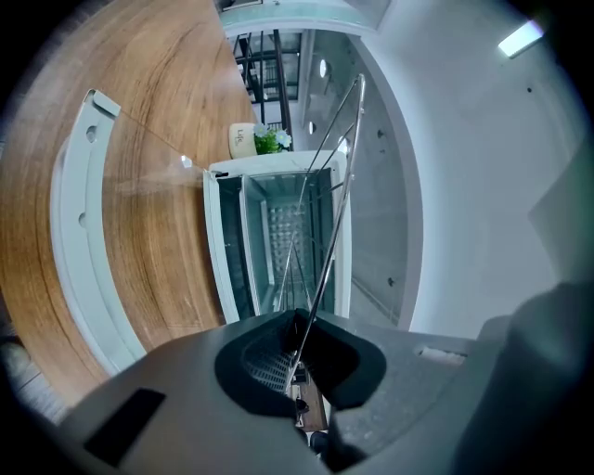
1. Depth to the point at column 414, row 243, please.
Looks like 49.0 inches.
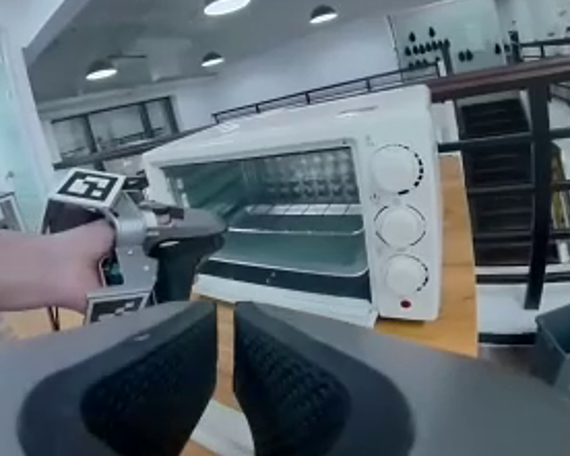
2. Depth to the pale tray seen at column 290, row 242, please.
Looks like 20.6 inches.
